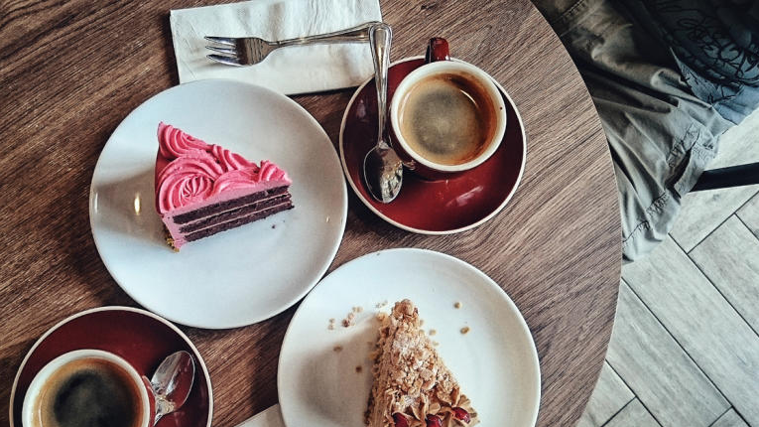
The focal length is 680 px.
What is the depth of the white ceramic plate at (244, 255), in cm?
52.7
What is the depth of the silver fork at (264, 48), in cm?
55.2
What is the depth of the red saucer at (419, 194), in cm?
54.0
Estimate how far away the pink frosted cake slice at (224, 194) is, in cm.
51.7
